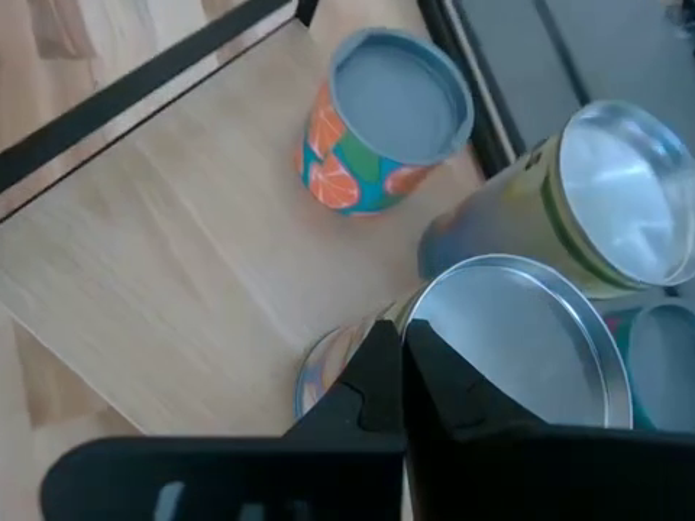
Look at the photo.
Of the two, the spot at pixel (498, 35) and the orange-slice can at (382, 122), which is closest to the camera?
The orange-slice can at (382, 122).
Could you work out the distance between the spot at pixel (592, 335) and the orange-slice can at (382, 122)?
Around 10.9 centimetres.
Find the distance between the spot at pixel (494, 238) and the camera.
Around 18.2 centimetres.
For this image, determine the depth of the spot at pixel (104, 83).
Around 36.3 centimetres.
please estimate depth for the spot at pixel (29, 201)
Around 18.3 centimetres.
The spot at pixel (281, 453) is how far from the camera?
Around 3.4 centimetres.
